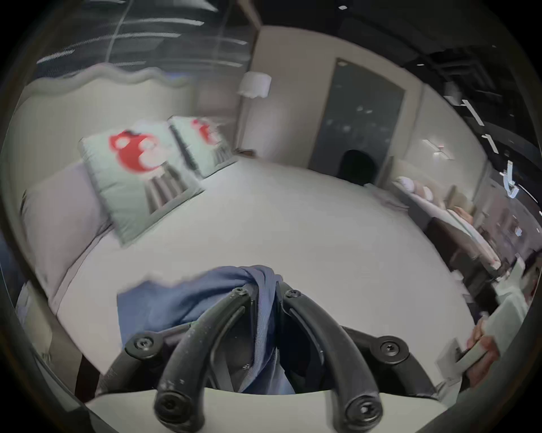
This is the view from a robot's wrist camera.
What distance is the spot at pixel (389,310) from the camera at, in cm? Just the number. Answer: 32.2
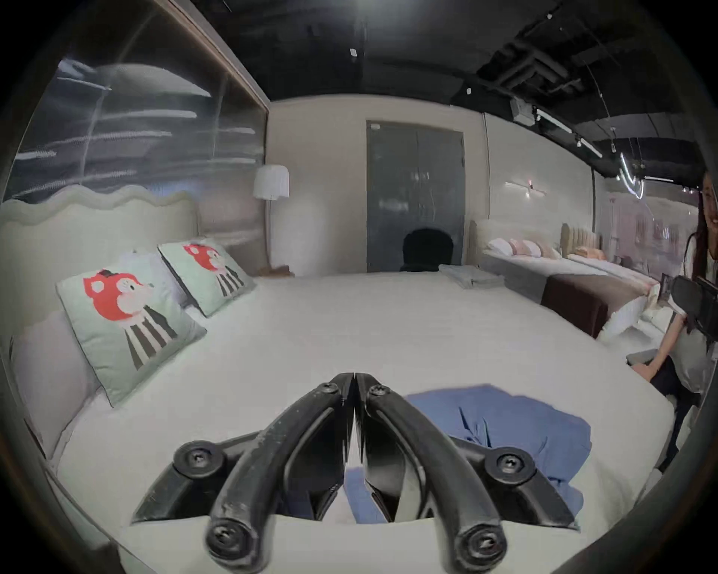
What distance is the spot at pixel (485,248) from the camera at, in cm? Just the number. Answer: 265.8
